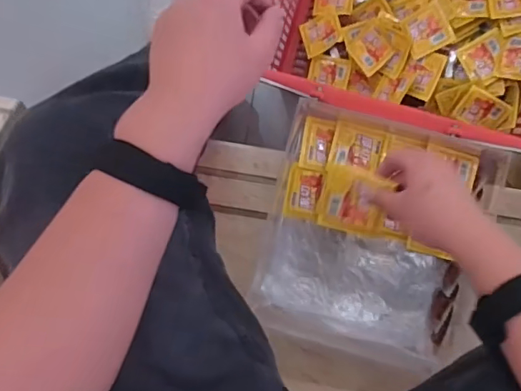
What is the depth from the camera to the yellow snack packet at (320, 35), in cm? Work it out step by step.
Opposite edges: (302, 41), (341, 24)
Physical span across the line of sight ≈ 7.2 cm
Span in the image = √((341 - 302)² + (41 - 24)²) = 43 px
Focal length ≈ 490 px
Distance = focal length · physical span / span in the image = 490 · 7.2 / 43 = 82.0 cm
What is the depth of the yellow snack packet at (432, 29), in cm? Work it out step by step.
Opposite edges: (410, 51), (453, 32)
Physical span across the line of sight ≈ 7.2 cm
Span in the image = √((453 - 410)² + (51 - 32)²) = 47 px
Distance = focal length · physical span / span in the image = 490 · 7.2 / 47 = 75.1 cm
